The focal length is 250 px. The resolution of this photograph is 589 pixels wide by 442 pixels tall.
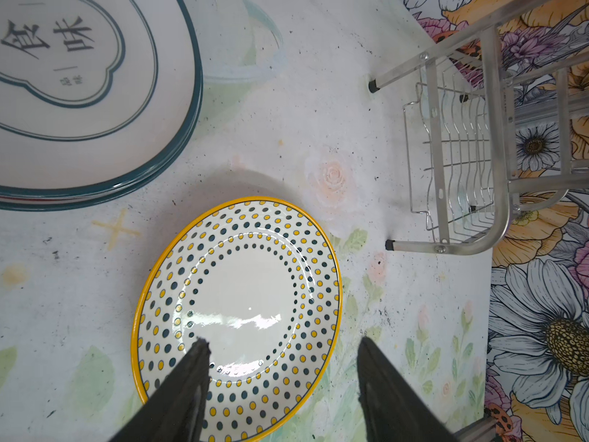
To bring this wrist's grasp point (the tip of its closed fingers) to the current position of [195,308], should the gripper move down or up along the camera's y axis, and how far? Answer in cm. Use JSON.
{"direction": "down", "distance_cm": 2.7}

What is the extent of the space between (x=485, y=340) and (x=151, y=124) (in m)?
0.79

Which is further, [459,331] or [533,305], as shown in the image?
[533,305]

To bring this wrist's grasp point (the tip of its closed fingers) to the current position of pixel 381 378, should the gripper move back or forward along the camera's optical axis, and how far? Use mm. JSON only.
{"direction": "back", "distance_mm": 18}

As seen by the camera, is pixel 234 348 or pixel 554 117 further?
pixel 554 117

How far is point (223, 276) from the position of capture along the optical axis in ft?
0.79

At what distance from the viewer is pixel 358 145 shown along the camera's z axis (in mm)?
358

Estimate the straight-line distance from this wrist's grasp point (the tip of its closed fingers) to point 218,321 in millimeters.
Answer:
165

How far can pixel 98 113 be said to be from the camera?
0.514ft

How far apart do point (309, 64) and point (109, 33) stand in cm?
21.5

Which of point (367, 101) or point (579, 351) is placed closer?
point (367, 101)

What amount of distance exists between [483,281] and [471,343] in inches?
5.49

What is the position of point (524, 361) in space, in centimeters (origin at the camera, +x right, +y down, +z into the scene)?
(55.3, 31.5, 63.3)

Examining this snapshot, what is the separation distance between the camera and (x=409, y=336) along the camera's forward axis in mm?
434

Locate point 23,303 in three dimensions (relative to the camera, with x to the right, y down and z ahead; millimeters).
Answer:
(-184, 52, 163)

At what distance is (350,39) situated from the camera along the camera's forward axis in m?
0.35

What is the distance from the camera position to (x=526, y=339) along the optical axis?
2.083ft

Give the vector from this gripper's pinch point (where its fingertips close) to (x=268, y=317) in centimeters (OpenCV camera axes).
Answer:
(-2.4, 4.9, 17.4)

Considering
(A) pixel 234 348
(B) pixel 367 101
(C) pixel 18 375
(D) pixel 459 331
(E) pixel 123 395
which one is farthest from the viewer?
(D) pixel 459 331

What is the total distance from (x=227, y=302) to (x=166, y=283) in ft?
0.21

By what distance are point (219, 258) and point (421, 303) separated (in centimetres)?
38.2

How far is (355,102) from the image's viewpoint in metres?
0.35

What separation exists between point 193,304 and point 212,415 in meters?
0.09

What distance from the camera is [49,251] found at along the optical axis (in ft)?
0.56

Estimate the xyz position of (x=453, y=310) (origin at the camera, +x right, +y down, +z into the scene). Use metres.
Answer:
(0.325, 0.170, 0.529)

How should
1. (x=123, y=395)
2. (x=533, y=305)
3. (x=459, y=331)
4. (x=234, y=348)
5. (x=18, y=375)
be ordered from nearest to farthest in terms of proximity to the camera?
(x=18, y=375) → (x=123, y=395) → (x=234, y=348) → (x=459, y=331) → (x=533, y=305)

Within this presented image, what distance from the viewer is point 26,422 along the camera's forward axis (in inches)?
6.51
